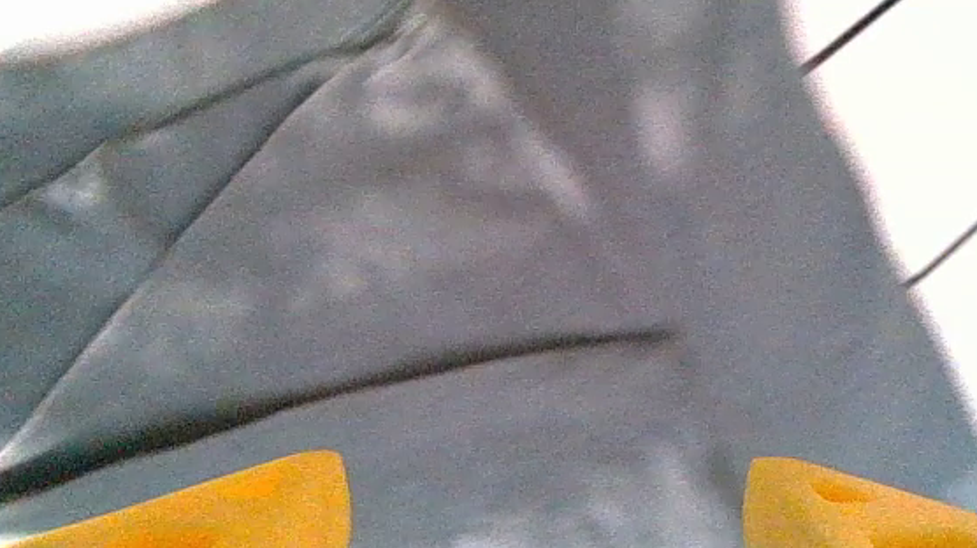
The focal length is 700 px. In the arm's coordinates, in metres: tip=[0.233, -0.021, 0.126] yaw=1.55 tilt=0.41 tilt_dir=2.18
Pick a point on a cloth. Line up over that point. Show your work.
Cloth: at (505, 250)
Going straight down, the gripper lands at: (407, 267)
Offset right in the image ≈ 0.029 m
Offset up in the image ≈ 0.004 m
Image right, in the arm's axes = (cos(yaw), sin(yaw)) = (cos(1.55), sin(1.55)) = (0.021, 1.000)
Image up, in the arm's axes = (-sin(yaw), cos(yaw)) = (-1.000, 0.021)
Move = offset right * image right + offset up * image up = 0.029 * (0.021, 1.000) + 0.004 * (-1.000, 0.021) = (-0.003, 0.029) m
Target = tip + move = (0.233, -0.021) + (-0.003, 0.029) = (0.230, 0.008) m
Length of the move = sqrt((-0.003)^2 + 0.029^2) = 0.029 m
Already lined up (within 0.02 m)? 0.029 >= 0.02, so no
